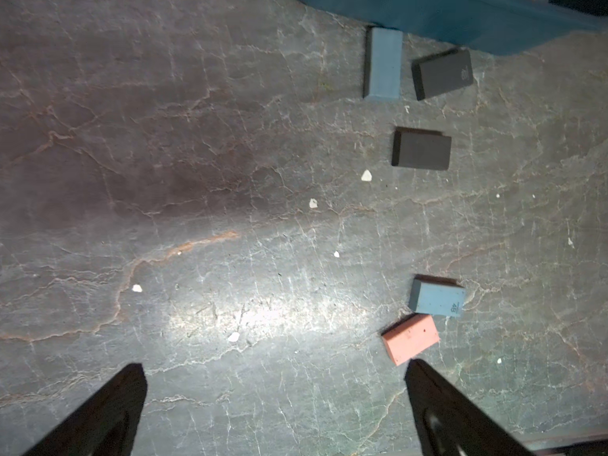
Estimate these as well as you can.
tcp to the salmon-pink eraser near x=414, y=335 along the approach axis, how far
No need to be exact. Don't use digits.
Ten centimetres
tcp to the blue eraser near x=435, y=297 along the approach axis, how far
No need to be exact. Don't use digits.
Eleven centimetres
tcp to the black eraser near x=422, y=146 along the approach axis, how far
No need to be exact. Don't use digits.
Fifteen centimetres
